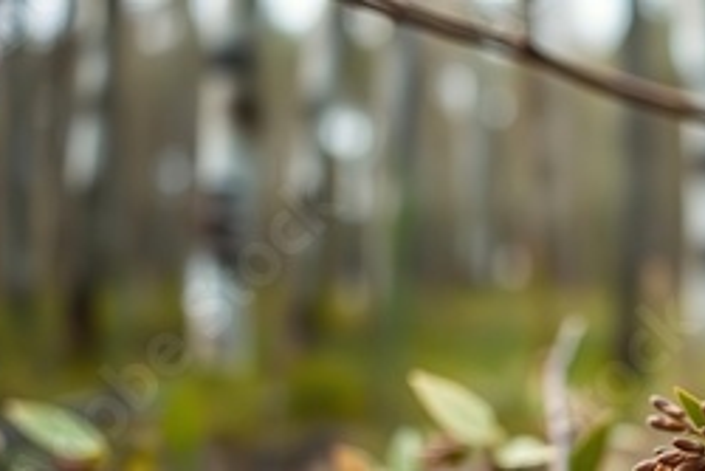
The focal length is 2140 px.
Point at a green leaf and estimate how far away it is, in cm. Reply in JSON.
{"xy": [57, 430], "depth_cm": 93.3}
